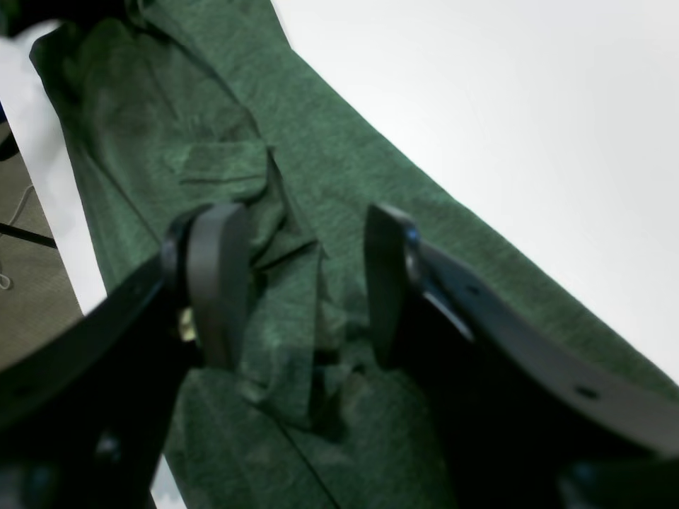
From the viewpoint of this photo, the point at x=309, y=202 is 0.204 m away.
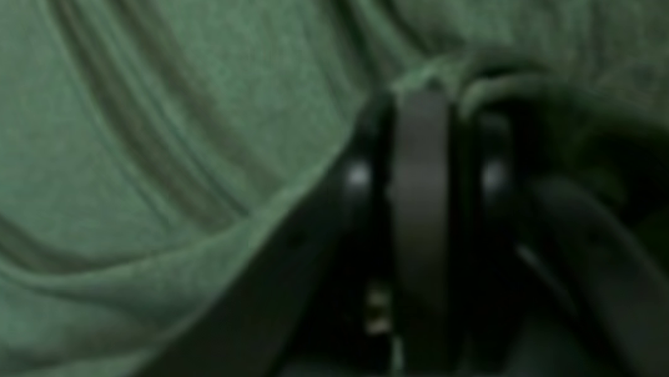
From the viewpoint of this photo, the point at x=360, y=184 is 0.093 m away.
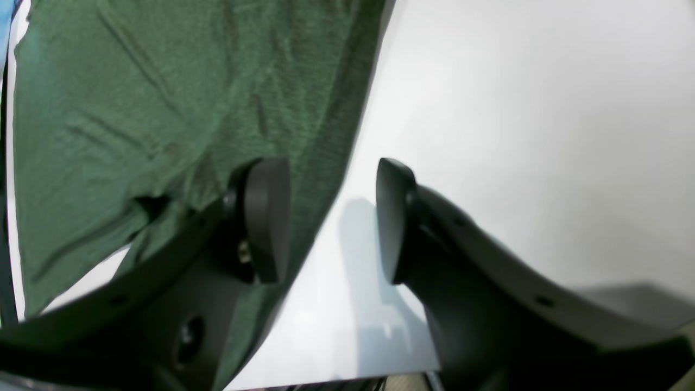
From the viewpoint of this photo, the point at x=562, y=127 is 0.129 m away.
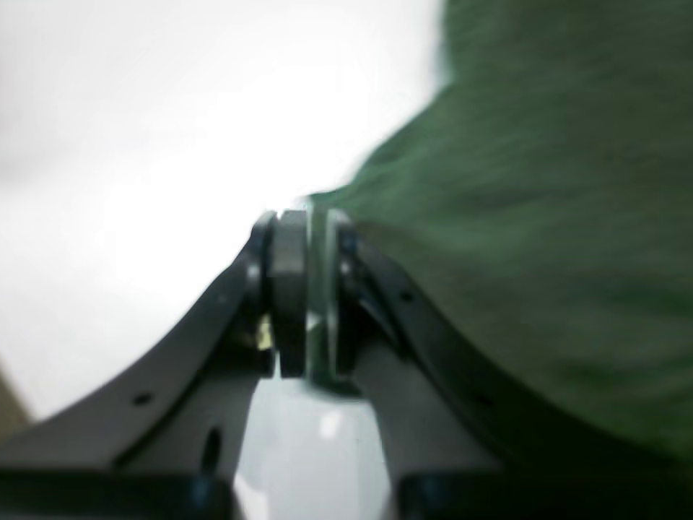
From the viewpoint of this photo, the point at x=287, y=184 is 0.169 m away.
